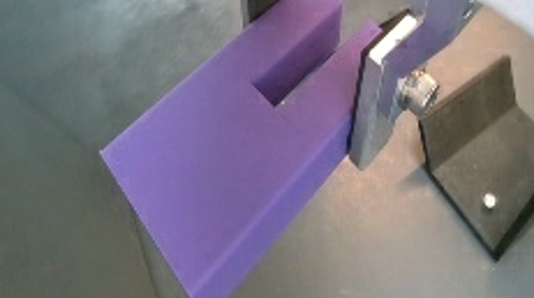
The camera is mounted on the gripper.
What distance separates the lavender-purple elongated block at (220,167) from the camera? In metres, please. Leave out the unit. 0.12
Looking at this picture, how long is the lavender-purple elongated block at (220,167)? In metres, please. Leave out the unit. 0.11
